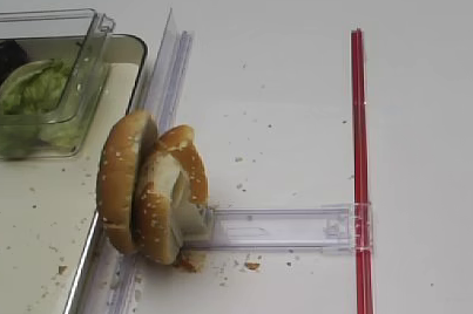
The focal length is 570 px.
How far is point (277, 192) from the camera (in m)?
0.432
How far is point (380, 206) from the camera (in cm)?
41.9
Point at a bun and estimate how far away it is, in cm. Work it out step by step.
Location: (133, 136)
Edges: (111, 244), (135, 111)
Size in the image = sqrt((135 - 111)^2 + (244 - 111)^2) = 135 px
Real size: about 8.2 cm
Depth = focal length * real size / size in the image = 570 * 8.2 / 135 = 34.6 cm
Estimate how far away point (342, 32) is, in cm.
54.6
